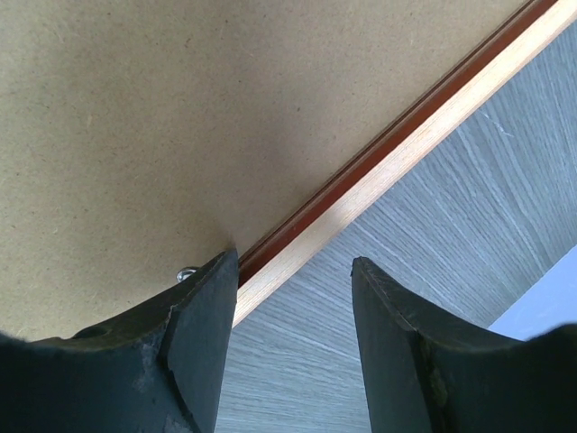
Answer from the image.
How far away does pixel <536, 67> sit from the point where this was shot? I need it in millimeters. Around 182 millimeters.
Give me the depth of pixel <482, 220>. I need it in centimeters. I'd estimate 23.2 centimeters.
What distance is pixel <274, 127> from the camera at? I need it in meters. It's roughly 0.133 meters from the lens.
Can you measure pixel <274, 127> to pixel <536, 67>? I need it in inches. It comes to 5.5 inches.
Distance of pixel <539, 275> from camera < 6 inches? no
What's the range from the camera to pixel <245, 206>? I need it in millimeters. It's about 147 millimeters away.
